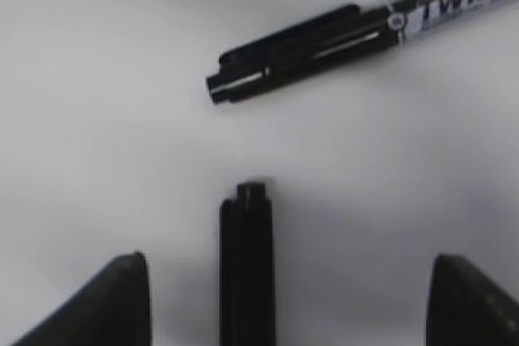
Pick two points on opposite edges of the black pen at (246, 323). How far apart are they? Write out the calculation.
True size ≈ 1.4 cm
Endpoints: (221, 324), (274, 322)
Apparent size = sqrt((274 - 221)^2 + (324 - 322)^2) = 53 px
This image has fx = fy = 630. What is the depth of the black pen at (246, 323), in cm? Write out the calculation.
Depth = focal length * true size / apparent size = 630 * 1.4 / 53 = 16.6 cm
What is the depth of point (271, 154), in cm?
17.2
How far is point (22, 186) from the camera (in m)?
0.177
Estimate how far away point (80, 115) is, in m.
0.176
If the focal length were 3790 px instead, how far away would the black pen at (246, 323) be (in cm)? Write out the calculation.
Depth = focal length * true size / apparent size = 3790 * 1.4 / 53 = 100.1 cm
